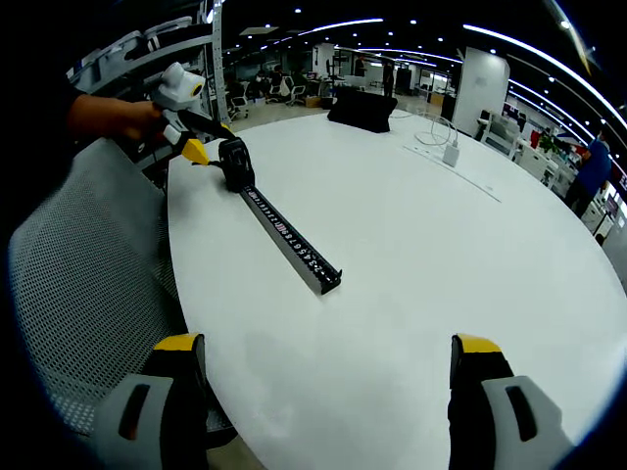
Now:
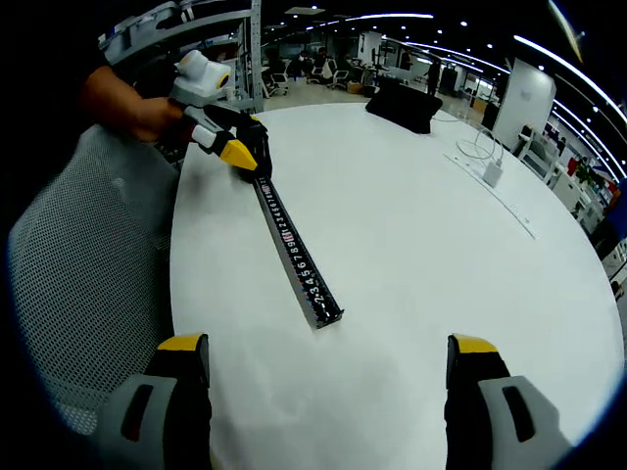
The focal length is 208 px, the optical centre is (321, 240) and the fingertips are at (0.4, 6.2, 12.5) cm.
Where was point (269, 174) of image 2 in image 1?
[253, 182]
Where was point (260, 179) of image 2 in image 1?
[245, 188]
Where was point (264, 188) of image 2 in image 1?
[251, 194]
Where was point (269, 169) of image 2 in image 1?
[252, 178]
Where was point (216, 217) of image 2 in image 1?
[210, 223]
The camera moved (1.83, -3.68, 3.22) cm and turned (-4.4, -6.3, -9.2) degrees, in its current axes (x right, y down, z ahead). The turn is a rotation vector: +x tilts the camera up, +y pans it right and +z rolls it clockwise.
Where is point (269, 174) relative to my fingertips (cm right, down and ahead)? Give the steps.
Same point in image 1: (253, 182)
Lens distortion: too large to triangulate
Depth ~ 30.5 cm
Right of the camera ~ -8.0 cm
Down from the camera ~ -10.2 cm
Offset = (right, down, depth) - fingertips = (-8.0, -10.2, 30.5) - (0.4, 6.2, 12.5) = (-8.4, -16.4, 18.0) cm
Would closing now pinch that exact spot? no
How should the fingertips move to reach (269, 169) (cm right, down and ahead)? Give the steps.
Same point in image 1: (252, 178)
Lens distortion: too large to triangulate
Depth ~ 30.2 cm
Right of the camera ~ -7.9 cm
Down from the camera ~ -10.9 cm
Offset = (right, down, depth) - fingertips = (-7.9, -10.9, 30.2) - (0.4, 6.2, 12.5) = (-8.3, -17.1, 17.7) cm
Would closing now pinch that exact spot? no
